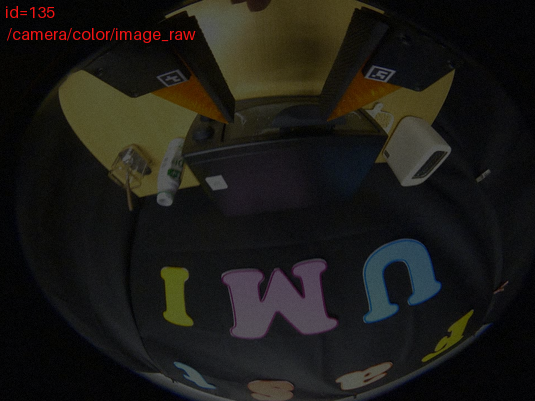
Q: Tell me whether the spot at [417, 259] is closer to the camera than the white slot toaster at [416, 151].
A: nope
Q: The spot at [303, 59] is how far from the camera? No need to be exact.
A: The photo places the spot at [303, 59] at a depth of 24cm.
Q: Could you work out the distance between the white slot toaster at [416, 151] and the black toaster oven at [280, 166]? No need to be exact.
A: The estimated distance from the black toaster oven at [280, 166] to the white slot toaster at [416, 151] is 38cm.
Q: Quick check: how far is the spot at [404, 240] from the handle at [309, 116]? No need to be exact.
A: Straight-line distance, the spot at [404, 240] to the handle at [309, 116]: 66cm.
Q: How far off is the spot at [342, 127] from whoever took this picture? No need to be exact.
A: From where the picture was taken, the spot at [342, 127] is about 23cm away.
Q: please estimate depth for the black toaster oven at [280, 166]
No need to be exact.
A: The photo places the black toaster oven at [280, 166] at a depth of 27cm.
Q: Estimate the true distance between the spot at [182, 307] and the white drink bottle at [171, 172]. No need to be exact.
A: Going straight from the spot at [182, 307] to the white drink bottle at [171, 172] covers 64cm.
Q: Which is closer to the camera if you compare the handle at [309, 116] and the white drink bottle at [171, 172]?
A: Looking at the handle at [309, 116] and the white drink bottle at [171, 172], the camera sits closer to the handle.
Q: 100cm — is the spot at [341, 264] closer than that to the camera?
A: yep
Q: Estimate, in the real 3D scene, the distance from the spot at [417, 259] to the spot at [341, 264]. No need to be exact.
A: The distance from the spot at [417, 259] to the spot at [341, 264] is 33cm.
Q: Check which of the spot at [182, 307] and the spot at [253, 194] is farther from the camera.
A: In terms of distance to the camera, between the spot at [182, 307] and the spot at [253, 194] the larger belongs to the spot at [182, 307].
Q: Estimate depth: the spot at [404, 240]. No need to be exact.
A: The camera is separated from the spot at [404, 240] by 55cm.
